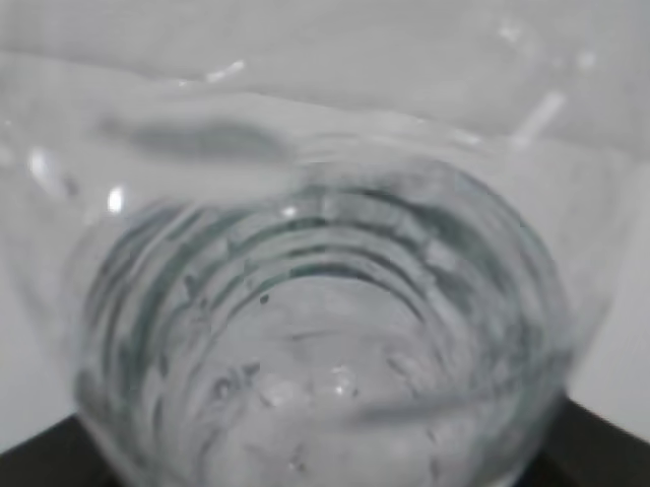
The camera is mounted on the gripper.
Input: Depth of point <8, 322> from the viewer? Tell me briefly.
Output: From where the picture was taken, point <8, 322> is about 10.6 inches away.
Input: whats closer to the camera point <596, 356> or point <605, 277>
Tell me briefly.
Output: Between point <596, 356> and point <605, 277>, the one that comes first in depth is point <596, 356>.
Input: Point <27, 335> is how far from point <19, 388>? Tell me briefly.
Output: A straight line from point <19, 388> to point <27, 335> would be 1.3 inches long.
